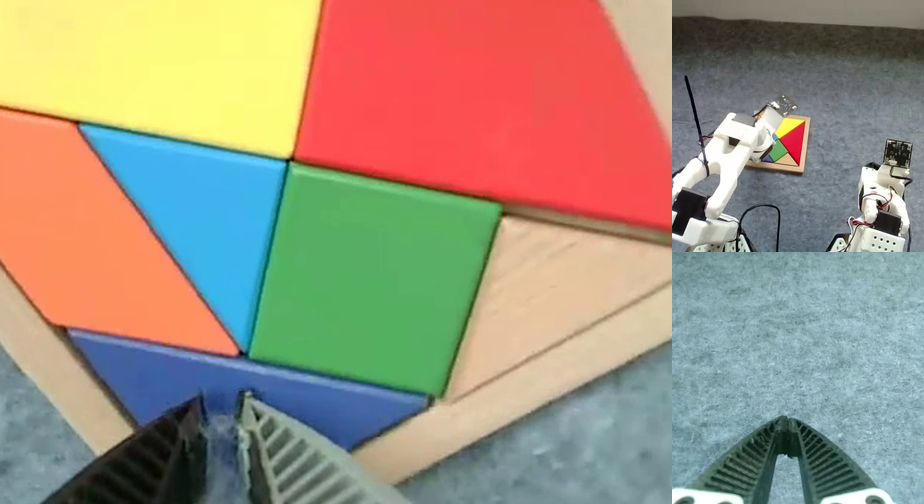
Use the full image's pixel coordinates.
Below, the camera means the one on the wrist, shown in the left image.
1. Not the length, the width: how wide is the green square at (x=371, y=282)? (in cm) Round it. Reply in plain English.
The true width of the green square at (x=371, y=282) is 4 centimetres.
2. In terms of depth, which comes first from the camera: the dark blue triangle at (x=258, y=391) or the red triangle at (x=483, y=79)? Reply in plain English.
Looking at the dark blue triangle at (x=258, y=391) and the red triangle at (x=483, y=79), the camera sits closer to the red triangle.
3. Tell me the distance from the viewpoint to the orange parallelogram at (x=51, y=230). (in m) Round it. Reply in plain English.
The depth of the orange parallelogram at (x=51, y=230) is 0.12 metres.
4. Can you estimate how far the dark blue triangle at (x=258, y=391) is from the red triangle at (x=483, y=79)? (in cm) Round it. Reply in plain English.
The straight-line distance between the red triangle at (x=483, y=79) and the dark blue triangle at (x=258, y=391) is 6 centimetres.
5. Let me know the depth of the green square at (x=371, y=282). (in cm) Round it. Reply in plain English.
The range from the camera to the green square at (x=371, y=282) is 11 centimetres.
